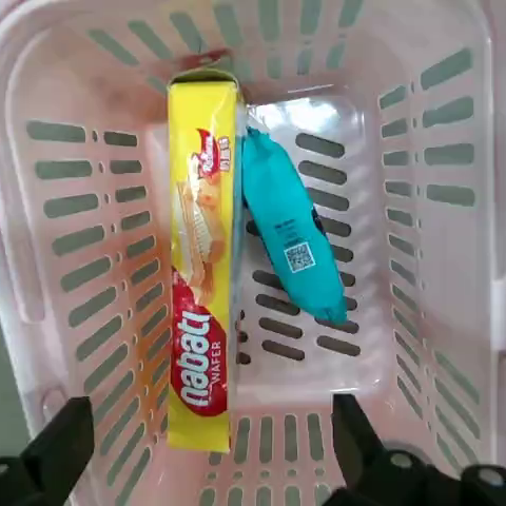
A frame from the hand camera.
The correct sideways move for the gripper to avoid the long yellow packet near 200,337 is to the right.
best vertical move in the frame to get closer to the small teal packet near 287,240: up
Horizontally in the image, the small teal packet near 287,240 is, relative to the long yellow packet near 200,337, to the right.
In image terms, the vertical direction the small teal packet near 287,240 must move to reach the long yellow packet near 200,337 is down.
